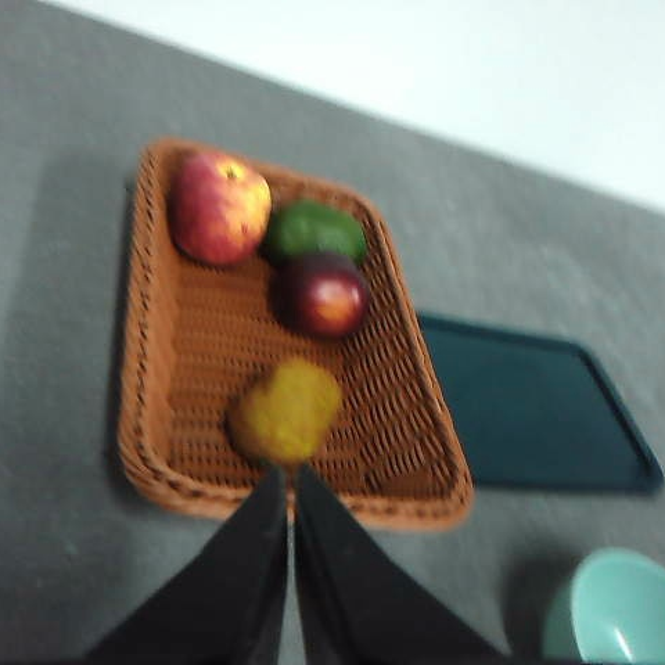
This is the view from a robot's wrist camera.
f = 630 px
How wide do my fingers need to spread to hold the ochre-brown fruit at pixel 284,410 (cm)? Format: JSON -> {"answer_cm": 6.6}
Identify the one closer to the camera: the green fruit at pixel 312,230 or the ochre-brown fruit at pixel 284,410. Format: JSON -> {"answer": "ochre-brown fruit"}
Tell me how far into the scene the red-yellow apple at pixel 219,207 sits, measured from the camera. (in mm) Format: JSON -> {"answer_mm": 414}
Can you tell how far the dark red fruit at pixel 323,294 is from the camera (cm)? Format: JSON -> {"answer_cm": 41.6}
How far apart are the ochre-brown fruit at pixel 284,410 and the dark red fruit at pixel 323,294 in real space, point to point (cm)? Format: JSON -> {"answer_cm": 10.4}
